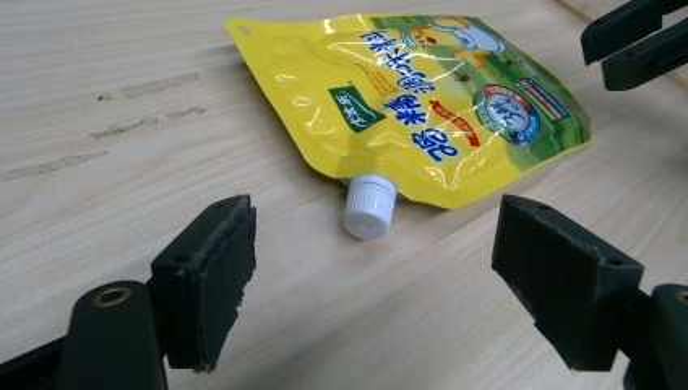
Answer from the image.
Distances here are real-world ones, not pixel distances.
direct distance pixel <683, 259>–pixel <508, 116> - 0.124 meters
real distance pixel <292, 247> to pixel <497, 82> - 0.158 meters
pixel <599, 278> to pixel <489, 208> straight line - 0.123 meters
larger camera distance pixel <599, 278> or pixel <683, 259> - Pixel <683, 259>
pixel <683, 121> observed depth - 0.279 meters
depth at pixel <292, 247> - 0.151 meters
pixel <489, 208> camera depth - 0.186 meters
